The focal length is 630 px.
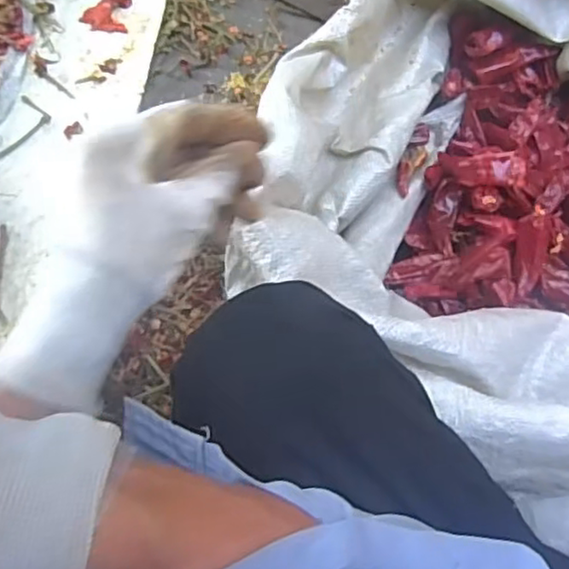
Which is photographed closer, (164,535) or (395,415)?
(164,535)

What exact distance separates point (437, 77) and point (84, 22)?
35.3cm

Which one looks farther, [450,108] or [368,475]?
[450,108]

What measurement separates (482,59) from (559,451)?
0.399 m

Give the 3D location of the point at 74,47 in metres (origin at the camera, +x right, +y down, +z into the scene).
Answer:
(-0.198, -0.226, 0.600)

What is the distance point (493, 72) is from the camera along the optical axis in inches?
24.80

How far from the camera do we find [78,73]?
1.957ft

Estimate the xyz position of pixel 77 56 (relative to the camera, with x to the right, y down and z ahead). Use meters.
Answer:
(-0.194, -0.216, 0.598)

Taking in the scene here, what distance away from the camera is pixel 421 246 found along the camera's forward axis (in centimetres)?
64.1

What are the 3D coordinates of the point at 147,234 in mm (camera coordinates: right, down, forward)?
(-62, -24, 298)

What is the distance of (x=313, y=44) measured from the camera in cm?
57.6

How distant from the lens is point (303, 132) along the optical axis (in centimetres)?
50.4

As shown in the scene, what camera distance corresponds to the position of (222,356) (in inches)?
12.65

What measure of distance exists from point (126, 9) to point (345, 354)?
449 mm

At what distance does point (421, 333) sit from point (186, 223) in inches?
9.45

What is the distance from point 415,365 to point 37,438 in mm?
325

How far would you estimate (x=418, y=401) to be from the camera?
0.361 meters

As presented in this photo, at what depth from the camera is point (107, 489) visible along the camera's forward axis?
0.246m

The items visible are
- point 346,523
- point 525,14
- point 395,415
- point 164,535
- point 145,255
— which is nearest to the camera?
point 164,535

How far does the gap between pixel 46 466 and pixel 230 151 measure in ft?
0.549

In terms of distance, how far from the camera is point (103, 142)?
11.73 inches

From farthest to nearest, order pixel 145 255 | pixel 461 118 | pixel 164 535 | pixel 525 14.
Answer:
pixel 461 118
pixel 525 14
pixel 145 255
pixel 164 535

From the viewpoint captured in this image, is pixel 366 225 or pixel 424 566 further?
pixel 366 225
